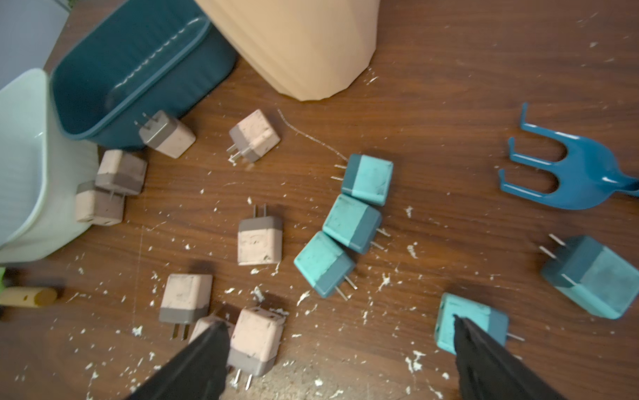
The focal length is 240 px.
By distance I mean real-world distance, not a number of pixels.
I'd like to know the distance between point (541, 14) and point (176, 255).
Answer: Just about 50.3 centimeters.
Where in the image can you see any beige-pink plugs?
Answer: (259, 244)
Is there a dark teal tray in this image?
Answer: yes
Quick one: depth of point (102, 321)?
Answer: Estimated at 30.6 centimeters.
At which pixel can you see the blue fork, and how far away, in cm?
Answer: (569, 174), 20.4 centimeters
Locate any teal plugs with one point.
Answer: (352, 222)
